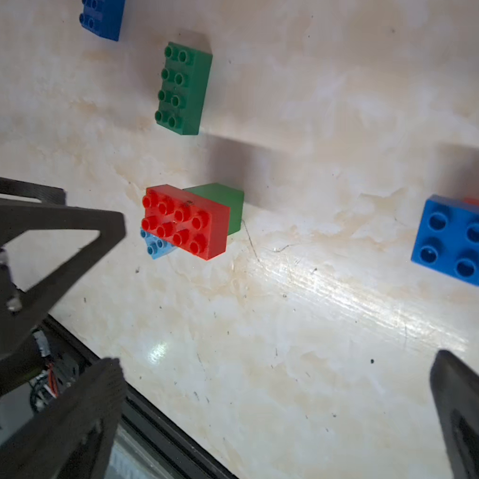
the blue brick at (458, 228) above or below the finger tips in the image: above
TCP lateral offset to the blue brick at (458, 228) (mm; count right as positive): +85
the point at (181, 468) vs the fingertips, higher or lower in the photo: lower
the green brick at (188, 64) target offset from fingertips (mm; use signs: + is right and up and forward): -71, +62, +200
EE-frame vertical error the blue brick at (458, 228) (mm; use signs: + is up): +7
